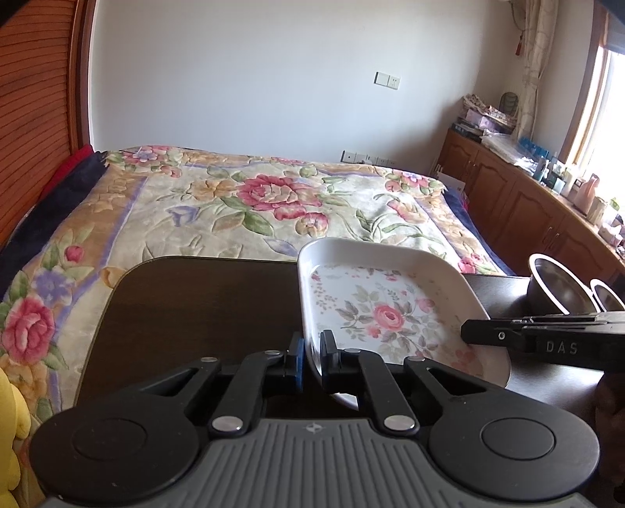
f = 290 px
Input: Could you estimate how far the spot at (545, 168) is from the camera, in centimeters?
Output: around 120.7 centimeters
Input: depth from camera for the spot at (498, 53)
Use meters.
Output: around 1.398 meters
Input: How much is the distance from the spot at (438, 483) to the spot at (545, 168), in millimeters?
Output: around 1849 millimeters
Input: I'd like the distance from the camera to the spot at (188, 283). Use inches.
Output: around 8.0 inches
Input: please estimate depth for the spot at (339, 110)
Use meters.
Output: around 1.681 meters
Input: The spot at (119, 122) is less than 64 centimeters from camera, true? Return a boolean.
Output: false
